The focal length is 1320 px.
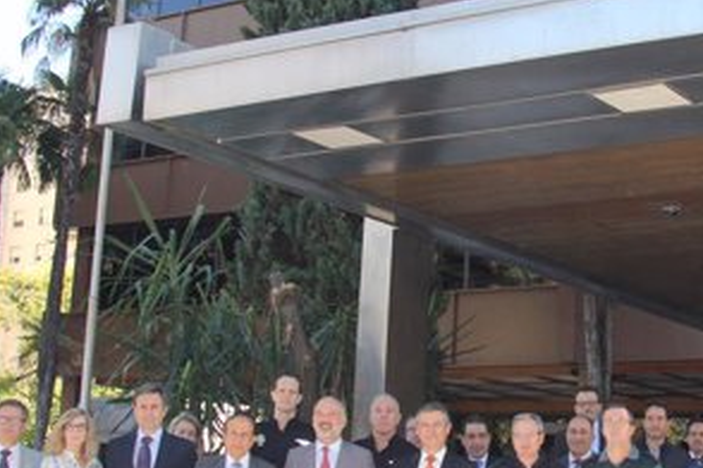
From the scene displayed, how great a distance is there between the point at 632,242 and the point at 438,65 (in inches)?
223

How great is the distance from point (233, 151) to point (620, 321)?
498 inches

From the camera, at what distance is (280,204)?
66.0ft

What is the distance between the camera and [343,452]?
25.3ft

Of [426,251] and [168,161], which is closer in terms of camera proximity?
[426,251]

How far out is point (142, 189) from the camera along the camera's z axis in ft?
93.4

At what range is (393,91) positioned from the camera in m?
9.04

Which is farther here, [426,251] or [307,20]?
[307,20]

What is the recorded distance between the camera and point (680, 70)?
321 inches

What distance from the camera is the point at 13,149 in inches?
1044

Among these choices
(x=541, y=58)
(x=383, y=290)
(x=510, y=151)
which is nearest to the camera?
(x=541, y=58)

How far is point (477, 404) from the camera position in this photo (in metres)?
28.2

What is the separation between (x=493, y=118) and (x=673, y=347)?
1327cm

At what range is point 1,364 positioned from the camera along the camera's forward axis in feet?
240

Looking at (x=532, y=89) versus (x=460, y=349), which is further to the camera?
(x=460, y=349)

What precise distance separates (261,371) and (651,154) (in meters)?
5.57

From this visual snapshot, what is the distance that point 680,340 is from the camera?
71.2 ft

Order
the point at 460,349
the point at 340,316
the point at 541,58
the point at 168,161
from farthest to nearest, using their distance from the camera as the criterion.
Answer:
the point at 168,161 → the point at 460,349 → the point at 340,316 → the point at 541,58

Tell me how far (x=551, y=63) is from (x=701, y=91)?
1.16 metres

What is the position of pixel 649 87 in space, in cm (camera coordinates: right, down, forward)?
(196, -97, 854)

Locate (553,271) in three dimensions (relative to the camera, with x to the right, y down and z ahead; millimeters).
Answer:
(2332, 433, 15139)

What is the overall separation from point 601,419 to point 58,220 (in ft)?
63.2

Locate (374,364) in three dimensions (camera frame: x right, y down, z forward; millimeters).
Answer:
(216, 1192, 12206)
